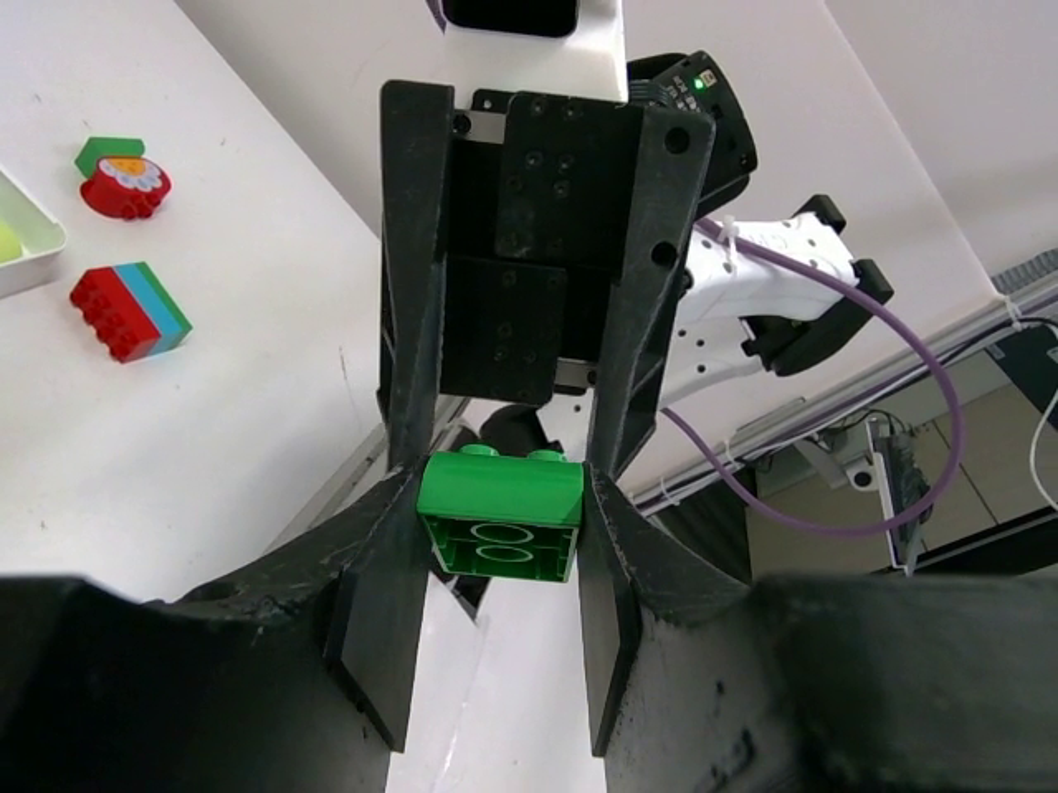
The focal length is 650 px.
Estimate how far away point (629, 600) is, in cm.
7.3
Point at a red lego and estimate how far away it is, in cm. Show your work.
Position in the image: (101, 296)
Endpoints: (84, 275), (144, 356)
Span in pixels = √((144 - 84)² + (356 - 275)²) = 101 px
Physical span ≈ 6.8 cm
Depth = focal length × physical span / span in pixels = 650 × 6.8 / 101 = 43.8 cm
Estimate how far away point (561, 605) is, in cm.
73.5
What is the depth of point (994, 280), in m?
0.732
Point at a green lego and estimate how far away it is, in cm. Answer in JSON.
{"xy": [501, 516], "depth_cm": 12.4}
